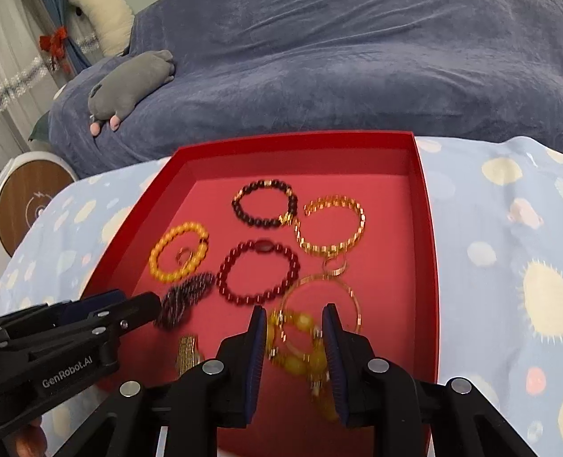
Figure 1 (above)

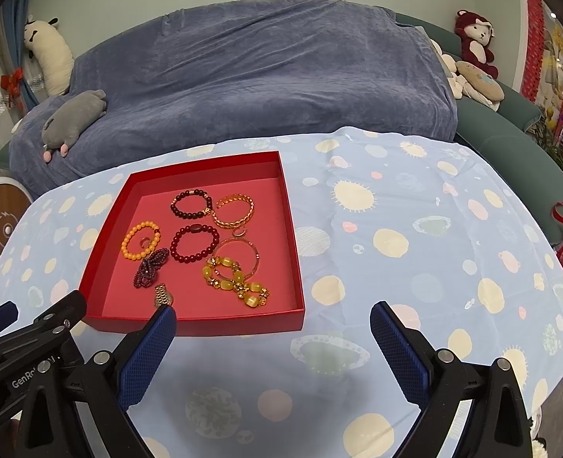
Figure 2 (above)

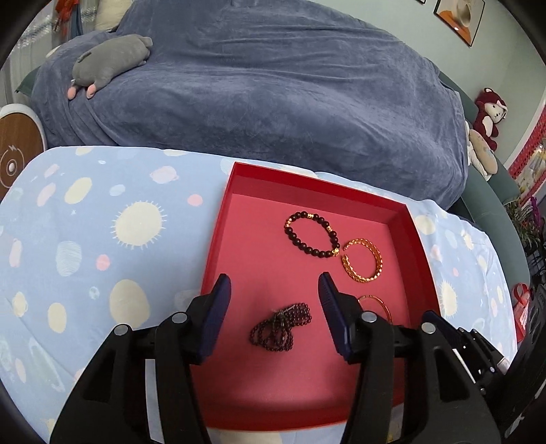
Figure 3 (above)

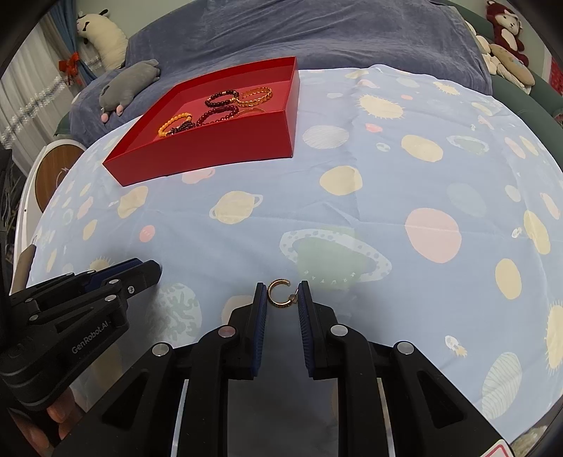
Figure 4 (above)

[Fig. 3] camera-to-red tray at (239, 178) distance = 9.2 inches.
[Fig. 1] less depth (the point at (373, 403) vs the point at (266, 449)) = The point at (373, 403).
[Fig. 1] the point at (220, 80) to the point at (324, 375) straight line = 36.4 inches.
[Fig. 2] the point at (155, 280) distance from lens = 10.0 inches.
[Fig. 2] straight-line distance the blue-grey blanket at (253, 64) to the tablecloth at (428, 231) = 43.0 inches.
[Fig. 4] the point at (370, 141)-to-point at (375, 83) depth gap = 3.1 inches.
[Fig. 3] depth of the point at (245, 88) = 23.9 inches.
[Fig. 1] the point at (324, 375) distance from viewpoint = 5.5 inches.
